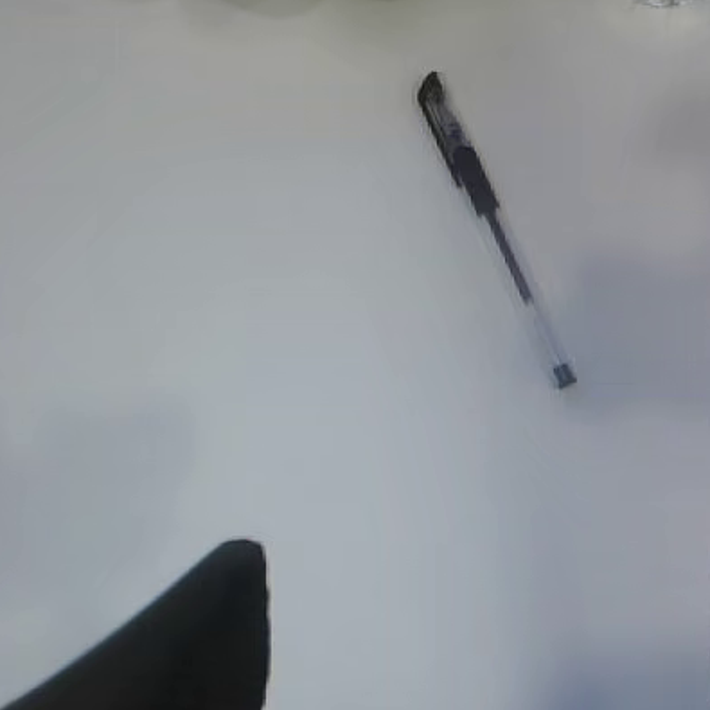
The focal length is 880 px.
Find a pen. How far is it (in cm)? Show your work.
Pixel: (459, 153)
Edges: (424, 81), (571, 383)
Span in pixels = sqrt((571 - 424)^2 + (383 - 81)^2) = 336 px
True span: about 14.8 cm
Distance from the camera = focal length * true span / span in pixels = 880 * 14.8 / 336 = 38.8 cm
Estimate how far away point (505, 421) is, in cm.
36.6
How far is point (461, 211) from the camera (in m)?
0.384
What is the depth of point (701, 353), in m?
0.376
